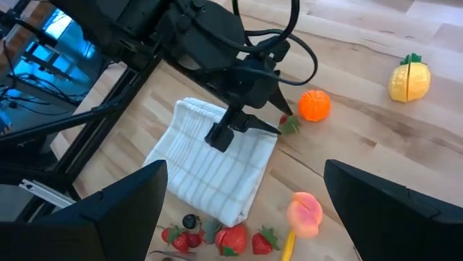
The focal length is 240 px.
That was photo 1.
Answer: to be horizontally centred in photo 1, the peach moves left.
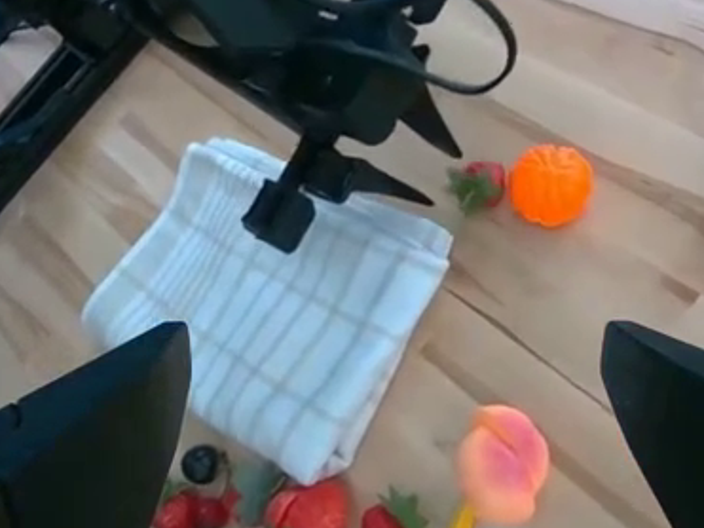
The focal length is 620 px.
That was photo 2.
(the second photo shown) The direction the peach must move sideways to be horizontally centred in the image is left.
